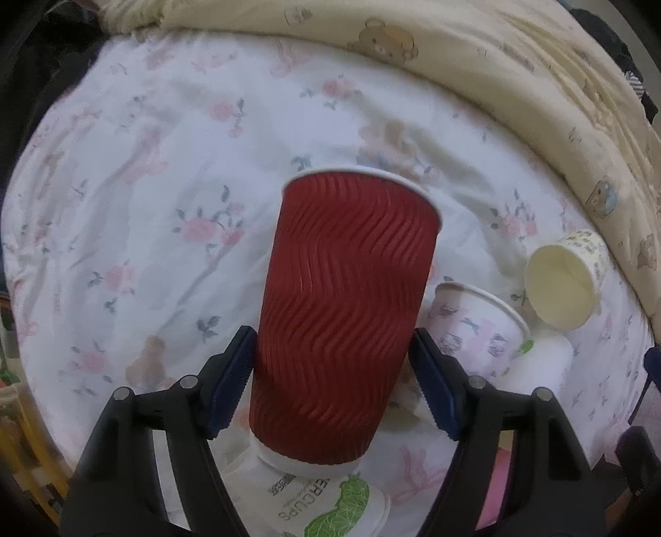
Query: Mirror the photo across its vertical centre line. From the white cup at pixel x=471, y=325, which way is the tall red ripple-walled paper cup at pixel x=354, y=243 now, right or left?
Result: Right.
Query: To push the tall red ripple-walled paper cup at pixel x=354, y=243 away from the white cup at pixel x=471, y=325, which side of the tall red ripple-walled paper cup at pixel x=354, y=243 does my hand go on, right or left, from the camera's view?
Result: Right.
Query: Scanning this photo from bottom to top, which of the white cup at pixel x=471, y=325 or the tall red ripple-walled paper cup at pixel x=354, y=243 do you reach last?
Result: The tall red ripple-walled paper cup.
